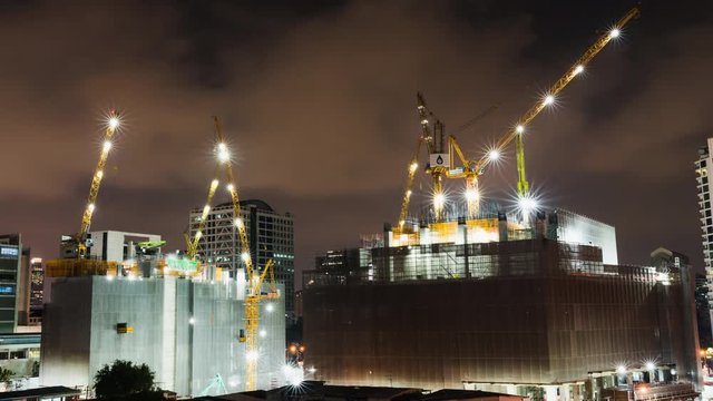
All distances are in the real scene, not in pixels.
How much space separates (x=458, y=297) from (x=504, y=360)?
8.68 m

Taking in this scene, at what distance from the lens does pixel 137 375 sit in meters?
70.5

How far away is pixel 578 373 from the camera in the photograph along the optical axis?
248 feet

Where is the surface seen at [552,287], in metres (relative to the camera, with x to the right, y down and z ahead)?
(21.71, 9.71, 75.12)

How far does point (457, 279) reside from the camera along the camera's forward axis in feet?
261

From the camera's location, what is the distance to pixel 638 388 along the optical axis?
7588 cm

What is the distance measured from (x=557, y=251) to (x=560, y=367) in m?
12.8

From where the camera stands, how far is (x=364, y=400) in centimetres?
5919

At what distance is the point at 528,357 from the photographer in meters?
73.8

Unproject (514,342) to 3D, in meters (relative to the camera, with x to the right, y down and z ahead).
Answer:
(17.46, 15.73, 74.94)

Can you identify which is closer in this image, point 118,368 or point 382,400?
point 382,400

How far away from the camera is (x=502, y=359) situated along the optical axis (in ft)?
247

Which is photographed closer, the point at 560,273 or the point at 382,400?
the point at 382,400

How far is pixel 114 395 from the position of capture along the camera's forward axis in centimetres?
6719

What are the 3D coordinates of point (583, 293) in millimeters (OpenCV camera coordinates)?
(26678, 10947, 79625)

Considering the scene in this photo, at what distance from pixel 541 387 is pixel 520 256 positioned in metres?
14.3

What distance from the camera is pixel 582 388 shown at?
7594 cm

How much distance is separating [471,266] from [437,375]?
13338 mm

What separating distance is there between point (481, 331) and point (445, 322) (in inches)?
182

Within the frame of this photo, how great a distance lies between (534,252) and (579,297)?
352 inches
